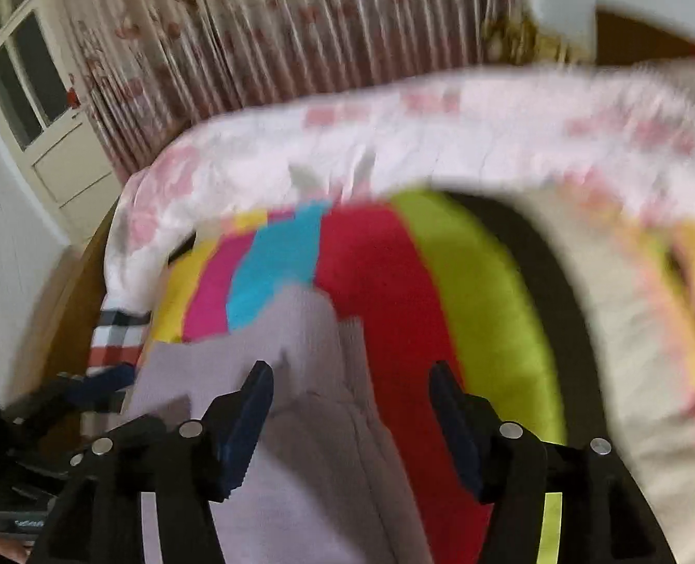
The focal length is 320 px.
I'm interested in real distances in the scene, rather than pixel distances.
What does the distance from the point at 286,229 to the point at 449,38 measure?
1590 mm

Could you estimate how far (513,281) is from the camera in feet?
0.53

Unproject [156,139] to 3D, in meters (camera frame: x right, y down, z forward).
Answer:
(-0.984, -0.738, 1.321)

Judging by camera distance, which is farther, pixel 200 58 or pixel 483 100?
pixel 200 58

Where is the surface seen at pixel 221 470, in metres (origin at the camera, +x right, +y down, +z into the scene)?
(-0.032, 0.047, 0.066)

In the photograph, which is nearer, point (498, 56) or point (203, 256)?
point (203, 256)

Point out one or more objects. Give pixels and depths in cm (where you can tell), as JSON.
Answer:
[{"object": "white door", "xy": [38, 101]}, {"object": "pants", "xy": [318, 443], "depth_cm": 12.5}]

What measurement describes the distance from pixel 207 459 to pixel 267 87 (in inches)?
62.94

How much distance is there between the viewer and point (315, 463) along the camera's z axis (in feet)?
0.39

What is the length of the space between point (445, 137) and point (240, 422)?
451 mm

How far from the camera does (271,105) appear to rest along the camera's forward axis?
1360mm

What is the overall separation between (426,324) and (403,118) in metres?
0.42

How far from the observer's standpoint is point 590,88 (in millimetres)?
639

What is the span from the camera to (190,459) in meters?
0.06

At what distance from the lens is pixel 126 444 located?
6.5cm

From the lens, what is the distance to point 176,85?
3.837ft

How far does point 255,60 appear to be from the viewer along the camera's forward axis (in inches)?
46.62

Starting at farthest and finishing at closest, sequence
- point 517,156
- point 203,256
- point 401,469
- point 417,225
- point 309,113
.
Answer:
point 309,113 → point 517,156 → point 203,256 → point 417,225 → point 401,469
